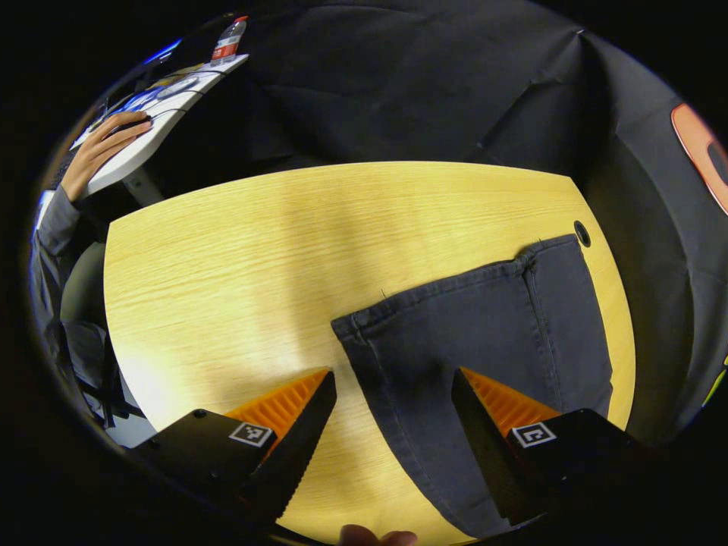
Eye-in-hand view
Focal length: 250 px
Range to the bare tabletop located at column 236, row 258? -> 16 cm
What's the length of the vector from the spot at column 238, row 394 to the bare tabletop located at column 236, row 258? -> 11 cm
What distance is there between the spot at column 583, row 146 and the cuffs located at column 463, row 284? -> 54 cm
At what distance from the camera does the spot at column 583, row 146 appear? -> 31 cm
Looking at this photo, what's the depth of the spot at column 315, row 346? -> 15 cm
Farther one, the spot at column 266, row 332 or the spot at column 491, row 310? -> the spot at column 491, row 310
